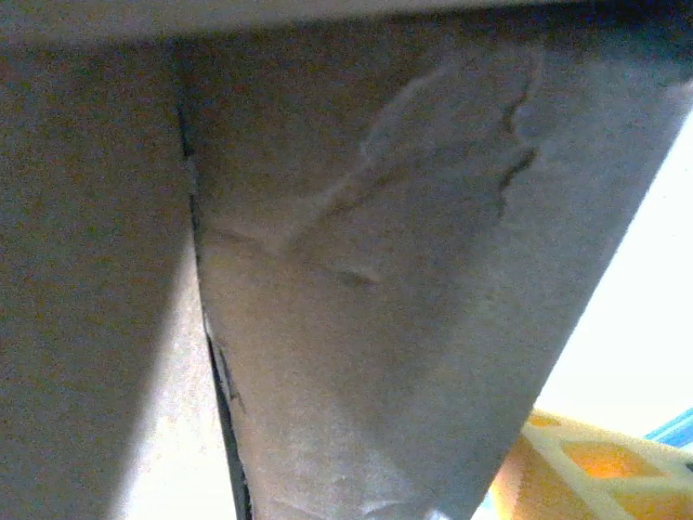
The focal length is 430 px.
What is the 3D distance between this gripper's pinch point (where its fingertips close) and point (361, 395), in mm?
28

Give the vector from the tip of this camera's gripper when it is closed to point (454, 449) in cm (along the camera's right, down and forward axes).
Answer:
(1.7, -0.3, -2.2)

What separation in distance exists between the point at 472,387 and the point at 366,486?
0.032m

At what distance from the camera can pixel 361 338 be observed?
0.063 m

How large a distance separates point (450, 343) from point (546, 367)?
0.014 meters

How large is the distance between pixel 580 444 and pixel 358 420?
0.037 metres

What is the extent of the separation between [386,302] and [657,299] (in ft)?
0.820

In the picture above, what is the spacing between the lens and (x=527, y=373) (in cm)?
6.2

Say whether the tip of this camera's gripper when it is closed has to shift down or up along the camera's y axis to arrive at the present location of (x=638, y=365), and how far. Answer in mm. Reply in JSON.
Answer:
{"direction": "down", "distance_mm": 32}

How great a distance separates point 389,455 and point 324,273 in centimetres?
3.7

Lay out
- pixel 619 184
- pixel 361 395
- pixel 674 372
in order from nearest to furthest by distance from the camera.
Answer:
pixel 619 184 < pixel 361 395 < pixel 674 372

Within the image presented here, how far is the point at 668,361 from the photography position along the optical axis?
268 millimetres

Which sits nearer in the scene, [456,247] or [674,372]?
[456,247]

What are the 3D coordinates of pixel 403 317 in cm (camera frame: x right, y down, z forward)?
(0.8, 0.8, 6.1)

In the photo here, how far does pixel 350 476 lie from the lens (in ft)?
0.261

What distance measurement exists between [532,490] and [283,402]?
0.043m

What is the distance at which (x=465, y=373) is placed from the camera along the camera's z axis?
64 millimetres

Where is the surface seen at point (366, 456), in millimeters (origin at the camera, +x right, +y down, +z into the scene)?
(3, 34, 75)

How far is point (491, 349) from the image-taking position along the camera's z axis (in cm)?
6.1

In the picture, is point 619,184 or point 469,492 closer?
point 619,184

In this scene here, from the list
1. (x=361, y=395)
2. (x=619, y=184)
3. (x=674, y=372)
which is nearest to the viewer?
(x=619, y=184)

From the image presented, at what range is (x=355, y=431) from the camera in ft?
0.239

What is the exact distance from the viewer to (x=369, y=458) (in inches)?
2.98

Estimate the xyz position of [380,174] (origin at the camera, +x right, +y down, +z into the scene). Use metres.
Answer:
(0.004, -0.011, 0.051)

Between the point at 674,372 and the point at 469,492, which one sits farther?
the point at 674,372

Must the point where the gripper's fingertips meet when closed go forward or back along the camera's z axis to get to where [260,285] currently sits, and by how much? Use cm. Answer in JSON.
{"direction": "back", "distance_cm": 3.1}

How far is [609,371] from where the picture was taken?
28.3 cm
